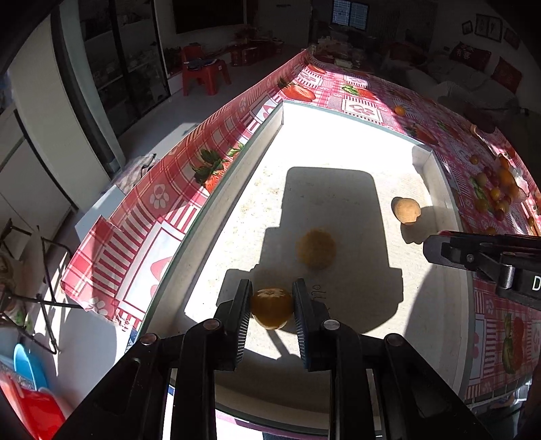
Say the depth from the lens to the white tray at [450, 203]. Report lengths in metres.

0.152 m

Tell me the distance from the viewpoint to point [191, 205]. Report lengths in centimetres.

16.0 cm

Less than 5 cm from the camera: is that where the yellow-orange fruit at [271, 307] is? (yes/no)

no

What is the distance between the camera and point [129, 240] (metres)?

0.115 m

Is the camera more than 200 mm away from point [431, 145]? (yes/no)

yes

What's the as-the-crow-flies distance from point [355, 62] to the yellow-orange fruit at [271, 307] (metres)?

2.078 m

